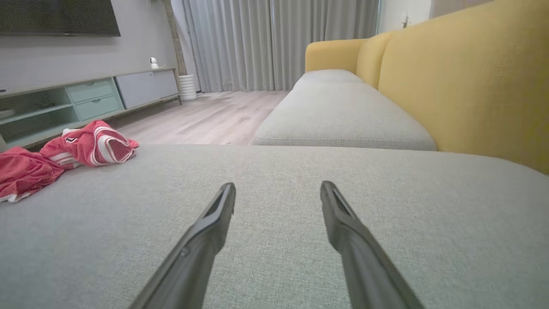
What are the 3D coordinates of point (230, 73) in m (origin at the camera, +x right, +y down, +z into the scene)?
(-0.801, -1.762, 3.764)

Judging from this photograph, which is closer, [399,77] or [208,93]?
[399,77]

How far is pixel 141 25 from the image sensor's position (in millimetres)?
2633

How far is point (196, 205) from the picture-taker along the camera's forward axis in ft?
0.929

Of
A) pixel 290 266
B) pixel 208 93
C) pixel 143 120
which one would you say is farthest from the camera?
pixel 208 93

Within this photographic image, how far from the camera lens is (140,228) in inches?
10.09

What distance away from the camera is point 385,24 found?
246.6 cm

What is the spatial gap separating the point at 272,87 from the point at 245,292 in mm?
3886

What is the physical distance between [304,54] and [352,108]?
10.115 ft

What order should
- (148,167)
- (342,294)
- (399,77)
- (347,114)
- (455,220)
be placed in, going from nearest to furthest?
(342,294) → (455,220) → (148,167) → (347,114) → (399,77)

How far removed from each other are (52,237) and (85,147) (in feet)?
0.753

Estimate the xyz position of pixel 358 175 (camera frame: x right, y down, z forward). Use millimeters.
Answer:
(129, 6, 326)

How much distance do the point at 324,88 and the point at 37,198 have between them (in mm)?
1241

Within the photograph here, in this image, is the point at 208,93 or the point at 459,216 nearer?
the point at 459,216

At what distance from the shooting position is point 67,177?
0.397m

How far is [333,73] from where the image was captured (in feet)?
6.740

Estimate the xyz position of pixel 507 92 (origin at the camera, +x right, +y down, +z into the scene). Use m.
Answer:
(0.491, -0.169, 0.419)

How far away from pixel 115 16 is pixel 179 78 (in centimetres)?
92.8

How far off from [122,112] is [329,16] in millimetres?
3055

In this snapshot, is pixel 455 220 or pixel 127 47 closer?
pixel 455 220

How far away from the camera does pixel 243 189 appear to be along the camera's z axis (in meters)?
0.307

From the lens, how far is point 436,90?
635 mm

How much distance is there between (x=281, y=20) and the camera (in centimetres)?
321.0
